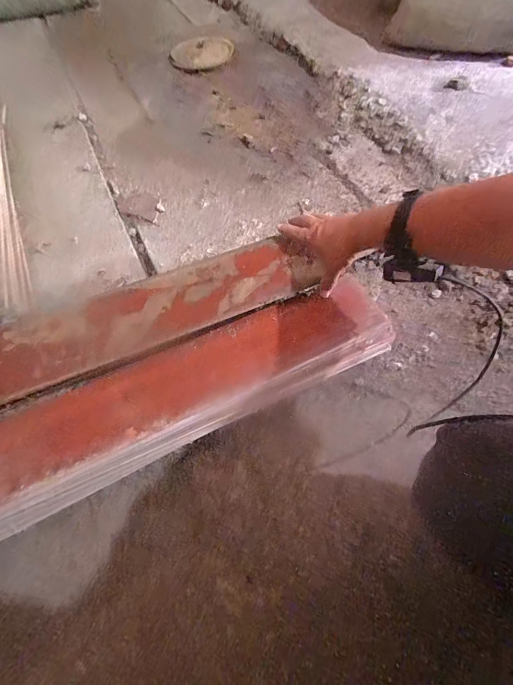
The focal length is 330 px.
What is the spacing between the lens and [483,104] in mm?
804

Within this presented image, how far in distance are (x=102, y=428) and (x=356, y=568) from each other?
431mm

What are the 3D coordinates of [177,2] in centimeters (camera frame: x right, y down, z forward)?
(-31.6, -136.2, 133.1)

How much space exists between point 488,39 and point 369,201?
0.548 metres

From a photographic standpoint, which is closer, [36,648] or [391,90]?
[36,648]

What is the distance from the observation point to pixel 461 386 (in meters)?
0.619

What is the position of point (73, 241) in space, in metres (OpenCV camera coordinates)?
(-0.392, -0.216, 0.710)

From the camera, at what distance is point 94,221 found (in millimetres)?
741

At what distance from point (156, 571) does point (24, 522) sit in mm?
207

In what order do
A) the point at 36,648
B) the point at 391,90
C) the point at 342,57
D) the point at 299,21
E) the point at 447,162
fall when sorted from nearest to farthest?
the point at 36,648 < the point at 447,162 < the point at 391,90 < the point at 342,57 < the point at 299,21

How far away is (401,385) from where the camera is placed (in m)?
0.630

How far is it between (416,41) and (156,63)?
0.770 m

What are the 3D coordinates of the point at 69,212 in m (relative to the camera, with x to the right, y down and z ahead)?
(-0.424, -0.294, 0.750)

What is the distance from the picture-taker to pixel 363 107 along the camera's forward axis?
86.4cm

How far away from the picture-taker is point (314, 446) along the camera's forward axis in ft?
1.939

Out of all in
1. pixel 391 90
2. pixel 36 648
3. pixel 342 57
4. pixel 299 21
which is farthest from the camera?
pixel 299 21

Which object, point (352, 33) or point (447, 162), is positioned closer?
point (447, 162)

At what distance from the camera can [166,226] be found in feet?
2.407

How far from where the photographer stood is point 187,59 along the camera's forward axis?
3.459ft

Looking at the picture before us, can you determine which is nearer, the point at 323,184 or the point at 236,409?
the point at 236,409

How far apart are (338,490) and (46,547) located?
46.8cm

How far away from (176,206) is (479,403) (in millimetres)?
740

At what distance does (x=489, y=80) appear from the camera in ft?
2.750
